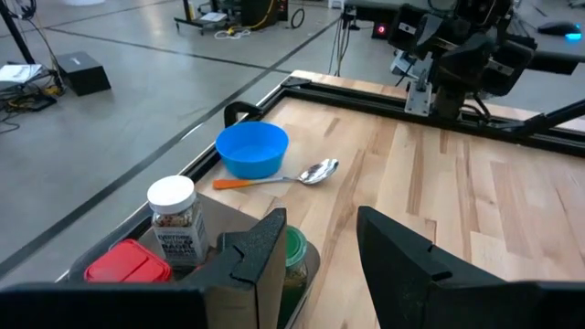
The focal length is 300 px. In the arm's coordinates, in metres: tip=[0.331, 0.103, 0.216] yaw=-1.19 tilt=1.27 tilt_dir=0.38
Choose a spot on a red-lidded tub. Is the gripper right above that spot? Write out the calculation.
Red-lidded tub: at (128, 265)
Where the gripper would land: below the picture
Gap right in the picture: about -0.154 m
Gap up in the picture: about 0.076 m
Picture right, in the arm's axes = (cos(yaw), sin(yaw)) = (cos(-1.19), sin(-1.19)) = (0.372, -0.928)
Picture up, in the arm's axes = (-sin(yaw), cos(yaw)) = (0.928, 0.372)
Move = gap right * picture right + gap up * picture up = -0.154 * (0.372, -0.928) + 0.076 * (0.928, 0.372) = (0.013, 0.171) m
Goal = tip + move = (0.331, 0.103) + (0.013, 0.171) = (0.344, 0.274) m
Length of the move = sqrt(0.013^2 + 0.171^2) = 0.171 m
Lined up (within 0.02 m)? 0.171 >= 0.02, so no
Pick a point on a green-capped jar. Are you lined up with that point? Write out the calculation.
Green-capped jar: at (295, 251)
Where the gripper would land: below the picture
Gap right in the picture: about -0.009 m
Gap up in the picture: about 0.076 m
Picture right, in the arm's axes = (cos(yaw), sin(yaw)) = (cos(-1.19), sin(-1.19)) = (0.372, -0.928)
Picture up, in the arm's axes = (-sin(yaw), cos(yaw)) = (0.928, 0.372)
Move = gap right * picture right + gap up * picture up = -0.009 * (0.372, -0.928) + 0.076 * (0.928, 0.372) = (0.067, 0.037) m
Goal = tip + move = (0.331, 0.103) + (0.067, 0.037) = (0.398, 0.140) m
Length of the move = sqrt(0.067^2 + 0.037^2) = 0.077 m
Lined up (within 0.02 m)? 0.077 >= 0.02, so no
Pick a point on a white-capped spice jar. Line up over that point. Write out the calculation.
White-capped spice jar: at (175, 219)
Where the gripper would land: below the picture
Gap right in the picture: about -0.128 m
Gap up in the picture: about 0.127 m
Picture right, in the arm's axes = (cos(yaw), sin(yaw)) = (cos(-1.19), sin(-1.19)) = (0.372, -0.928)
Picture up, in the arm's axes = (-sin(yaw), cos(yaw)) = (0.928, 0.372)
Move = gap right * picture right + gap up * picture up = -0.128 * (0.372, -0.928) + 0.127 * (0.928, 0.372) = (0.070, 0.166) m
Goal = tip + move = (0.331, 0.103) + (0.070, 0.166) = (0.401, 0.269) m
Length of the move = sqrt(0.070^2 + 0.166^2) = 0.180 m
Lined up before the move (within 0.02 m)? 0.180 >= 0.02, so no
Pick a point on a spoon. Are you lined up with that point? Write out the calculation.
Spoon: at (283, 178)
Where the gripper would land: below the picture
Gap right in the picture: about -0.027 m
Gap up in the picture: about 0.298 m
Picture right, in the arm's axes = (cos(yaw), sin(yaw)) = (cos(-1.19), sin(-1.19)) = (0.372, -0.928)
Picture up, in the arm's axes = (-sin(yaw), cos(yaw)) = (0.928, 0.372)
Move = gap right * picture right + gap up * picture up = -0.027 * (0.372, -0.928) + 0.298 * (0.928, 0.372) = (0.267, 0.136) m
Goal = tip + move = (0.331, 0.103) + (0.267, 0.136) = (0.598, 0.239) m
Length of the move = sqrt(0.267^2 + 0.136^2) = 0.300 m
Lined up (within 0.02 m)? 0.300 >= 0.02, so no
